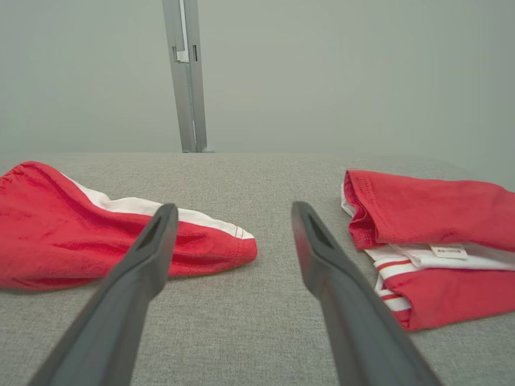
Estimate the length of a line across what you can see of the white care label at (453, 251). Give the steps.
Physical span ≈ 2.7 cm
Edge pixels: (432, 251), (465, 251)
Span in pixels = 465 - 432 = 33 px
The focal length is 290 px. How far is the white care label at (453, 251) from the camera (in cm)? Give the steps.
Depth = focal length * physical span / span in pixels = 290 * 2.7 / 33 = 23.7 cm
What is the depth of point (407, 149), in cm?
73.8
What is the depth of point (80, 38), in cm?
67.6
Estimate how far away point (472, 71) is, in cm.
63.3
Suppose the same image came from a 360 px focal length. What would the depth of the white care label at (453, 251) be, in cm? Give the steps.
Depth = focal length * physical span / span in pixels = 360 * 2.7 / 33 = 29.5 cm
